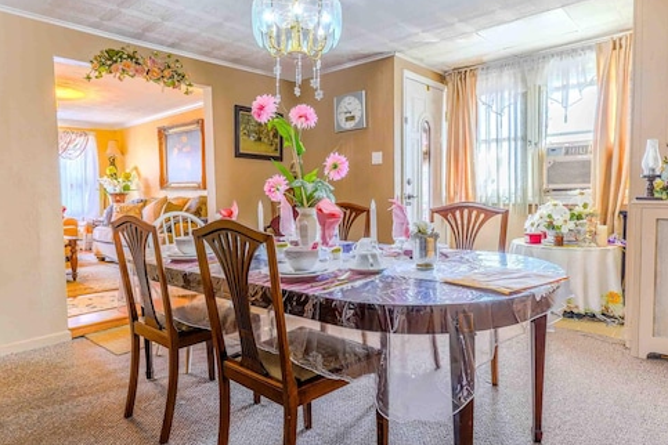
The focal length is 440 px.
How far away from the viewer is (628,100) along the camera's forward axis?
11.7ft

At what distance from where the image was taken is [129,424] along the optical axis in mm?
1941

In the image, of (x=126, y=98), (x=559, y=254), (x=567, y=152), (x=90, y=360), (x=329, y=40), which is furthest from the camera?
(x=126, y=98)

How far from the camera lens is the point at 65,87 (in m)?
4.94

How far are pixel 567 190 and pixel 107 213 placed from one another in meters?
5.99

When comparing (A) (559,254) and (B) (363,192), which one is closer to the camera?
(A) (559,254)

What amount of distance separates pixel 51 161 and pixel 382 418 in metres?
2.75

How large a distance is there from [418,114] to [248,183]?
1.77 m

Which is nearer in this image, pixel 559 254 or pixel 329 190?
pixel 329 190

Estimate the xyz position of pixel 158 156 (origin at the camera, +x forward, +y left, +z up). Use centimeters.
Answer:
(683, 274, 103)

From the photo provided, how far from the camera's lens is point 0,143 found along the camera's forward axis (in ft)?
9.05

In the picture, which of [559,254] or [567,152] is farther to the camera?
[567,152]

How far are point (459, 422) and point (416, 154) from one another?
3256 millimetres

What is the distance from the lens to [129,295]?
80.7 inches

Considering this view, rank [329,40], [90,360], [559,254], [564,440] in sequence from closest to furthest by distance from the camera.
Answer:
1. [564,440]
2. [329,40]
3. [90,360]
4. [559,254]

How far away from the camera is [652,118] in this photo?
2.66 meters

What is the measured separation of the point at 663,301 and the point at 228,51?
353cm

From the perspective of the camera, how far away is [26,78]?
2.84 metres

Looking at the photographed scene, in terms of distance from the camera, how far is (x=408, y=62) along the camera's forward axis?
13.4 feet

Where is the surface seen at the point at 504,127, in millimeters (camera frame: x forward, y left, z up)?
(4286, -1649, 922)

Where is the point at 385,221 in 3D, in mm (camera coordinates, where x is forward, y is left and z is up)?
(4053, -468, 9)

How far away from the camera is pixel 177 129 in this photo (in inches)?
252

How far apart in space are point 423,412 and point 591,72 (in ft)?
12.0
